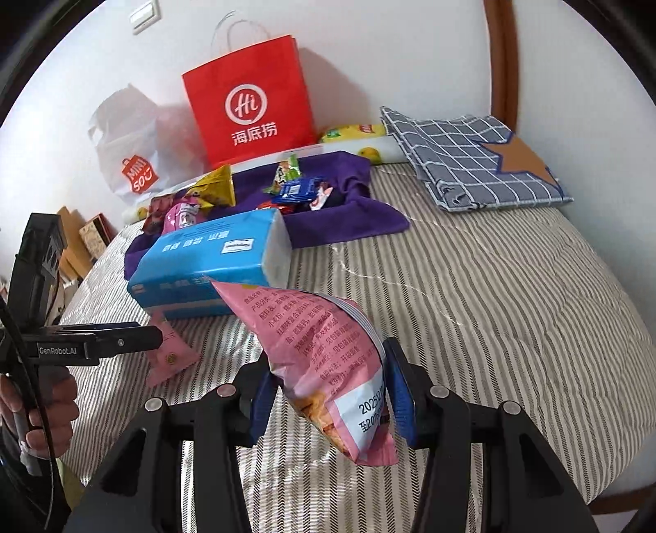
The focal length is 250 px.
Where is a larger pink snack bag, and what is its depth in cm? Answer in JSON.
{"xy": [326, 361], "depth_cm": 8.2}
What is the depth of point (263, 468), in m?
0.121
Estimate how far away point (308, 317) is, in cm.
9.0
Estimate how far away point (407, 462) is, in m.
0.116
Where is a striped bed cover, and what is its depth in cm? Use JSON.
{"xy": [504, 304], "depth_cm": 17.8}
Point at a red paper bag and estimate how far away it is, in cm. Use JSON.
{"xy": [249, 101], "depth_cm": 36.3}
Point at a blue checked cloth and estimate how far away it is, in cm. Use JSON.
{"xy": [470, 161], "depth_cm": 32.1}
